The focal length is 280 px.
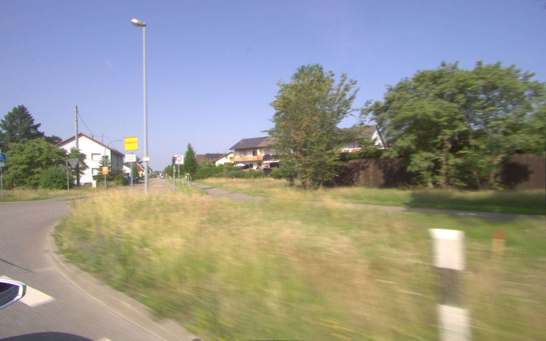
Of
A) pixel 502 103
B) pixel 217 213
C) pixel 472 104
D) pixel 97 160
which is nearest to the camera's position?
pixel 217 213

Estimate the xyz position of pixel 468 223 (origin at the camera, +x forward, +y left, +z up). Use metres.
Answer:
(6.52, -4.56, -1.07)

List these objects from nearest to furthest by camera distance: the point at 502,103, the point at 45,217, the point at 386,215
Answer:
the point at 386,215 < the point at 45,217 < the point at 502,103

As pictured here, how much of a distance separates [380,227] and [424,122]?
12761 mm

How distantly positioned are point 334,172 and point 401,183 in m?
5.34

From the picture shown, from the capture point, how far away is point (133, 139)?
14.0 meters

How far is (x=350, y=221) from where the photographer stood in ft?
20.3

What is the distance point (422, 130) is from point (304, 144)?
7.39m

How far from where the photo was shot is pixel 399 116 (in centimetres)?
1475

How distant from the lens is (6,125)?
6571 centimetres

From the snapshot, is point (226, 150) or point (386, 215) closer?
point (386, 215)

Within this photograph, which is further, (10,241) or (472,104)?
(472,104)

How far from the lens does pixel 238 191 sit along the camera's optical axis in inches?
958

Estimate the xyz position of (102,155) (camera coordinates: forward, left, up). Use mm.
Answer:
(48170, 29438, 3319)

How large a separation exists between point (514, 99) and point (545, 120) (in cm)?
181

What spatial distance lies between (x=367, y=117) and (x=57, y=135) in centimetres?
8788

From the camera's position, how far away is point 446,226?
6.23 m

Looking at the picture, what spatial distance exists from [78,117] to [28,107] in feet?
167

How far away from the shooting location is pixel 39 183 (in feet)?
97.9

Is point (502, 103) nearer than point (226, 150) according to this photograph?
Yes

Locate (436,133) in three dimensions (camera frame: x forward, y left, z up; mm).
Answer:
(16934, -9863, 2479)

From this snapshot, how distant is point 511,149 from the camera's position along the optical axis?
544 inches

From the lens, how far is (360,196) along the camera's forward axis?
14.9 m
